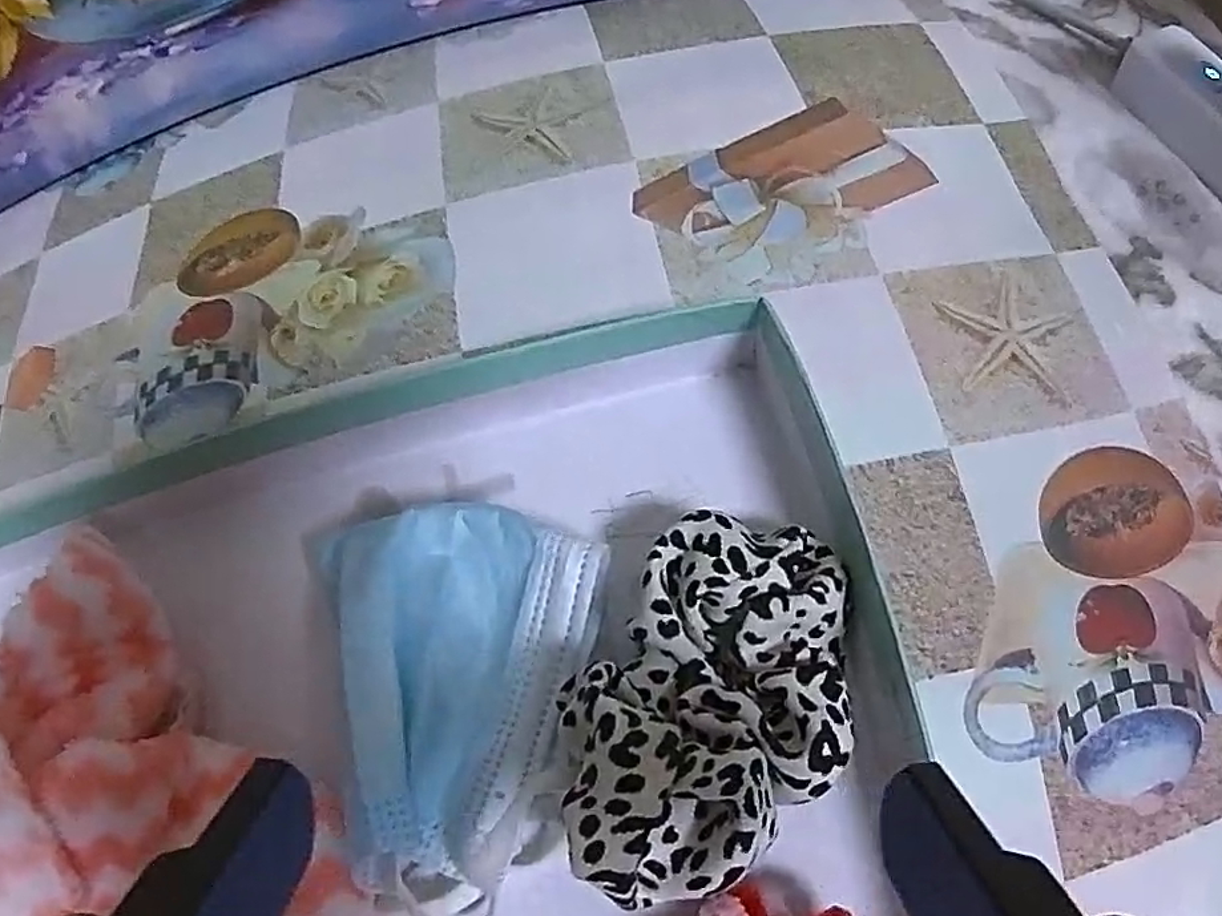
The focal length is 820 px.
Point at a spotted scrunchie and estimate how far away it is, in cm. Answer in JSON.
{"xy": [709, 670], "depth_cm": 17.9}
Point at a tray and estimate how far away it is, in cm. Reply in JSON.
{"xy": [822, 458], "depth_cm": 19.1}
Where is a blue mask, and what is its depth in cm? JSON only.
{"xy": [443, 657], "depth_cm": 18.6}
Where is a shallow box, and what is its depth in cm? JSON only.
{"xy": [789, 364], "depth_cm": 19.8}
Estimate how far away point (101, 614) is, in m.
0.179
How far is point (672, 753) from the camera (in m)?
0.152
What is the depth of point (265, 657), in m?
0.217
